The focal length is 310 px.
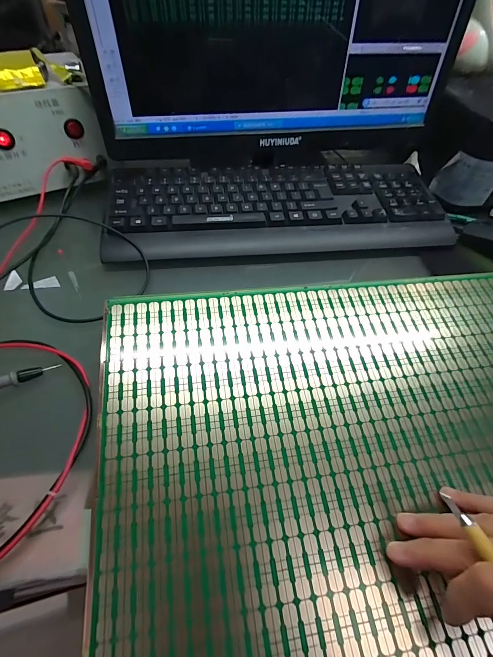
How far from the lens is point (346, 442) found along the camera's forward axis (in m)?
0.290

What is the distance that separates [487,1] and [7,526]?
74.2 centimetres

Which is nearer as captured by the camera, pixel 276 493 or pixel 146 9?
pixel 276 493

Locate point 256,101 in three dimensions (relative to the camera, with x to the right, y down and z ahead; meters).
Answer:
(0.028, -0.592, 0.844)

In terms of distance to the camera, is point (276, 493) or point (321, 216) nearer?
point (276, 493)

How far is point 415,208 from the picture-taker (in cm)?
41.3

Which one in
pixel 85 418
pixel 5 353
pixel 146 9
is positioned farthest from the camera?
pixel 146 9

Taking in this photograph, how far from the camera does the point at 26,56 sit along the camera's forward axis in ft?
1.245

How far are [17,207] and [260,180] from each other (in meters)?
0.349

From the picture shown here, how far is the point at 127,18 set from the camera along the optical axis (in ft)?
2.136

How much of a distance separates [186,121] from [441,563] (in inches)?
19.04

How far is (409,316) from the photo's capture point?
371 millimetres

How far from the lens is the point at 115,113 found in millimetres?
375

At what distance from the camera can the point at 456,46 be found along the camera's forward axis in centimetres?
39.3

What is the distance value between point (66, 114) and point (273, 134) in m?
0.258

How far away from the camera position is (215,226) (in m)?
0.381

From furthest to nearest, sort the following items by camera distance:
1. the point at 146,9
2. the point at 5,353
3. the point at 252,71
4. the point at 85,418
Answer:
the point at 252,71 > the point at 146,9 > the point at 5,353 > the point at 85,418

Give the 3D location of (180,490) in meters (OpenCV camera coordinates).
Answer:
(-0.056, 0.139, 0.263)

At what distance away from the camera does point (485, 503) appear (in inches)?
7.88

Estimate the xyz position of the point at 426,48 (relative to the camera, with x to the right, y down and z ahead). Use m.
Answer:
(0.219, -0.339, 0.395)

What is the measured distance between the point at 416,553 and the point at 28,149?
0.560 meters

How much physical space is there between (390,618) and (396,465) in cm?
11.0

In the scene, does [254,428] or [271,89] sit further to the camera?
[271,89]
